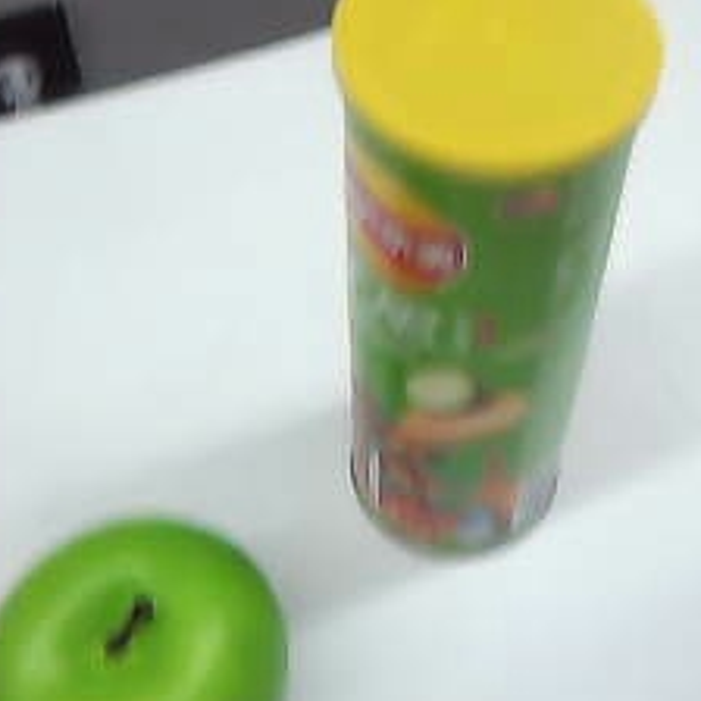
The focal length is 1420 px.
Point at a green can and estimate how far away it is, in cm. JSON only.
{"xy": [496, 45], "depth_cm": 29.8}
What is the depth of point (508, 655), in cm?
42.5
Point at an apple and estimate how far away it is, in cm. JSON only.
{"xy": [133, 665], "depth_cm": 35.3}
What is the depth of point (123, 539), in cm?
37.4
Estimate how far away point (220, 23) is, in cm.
104.8
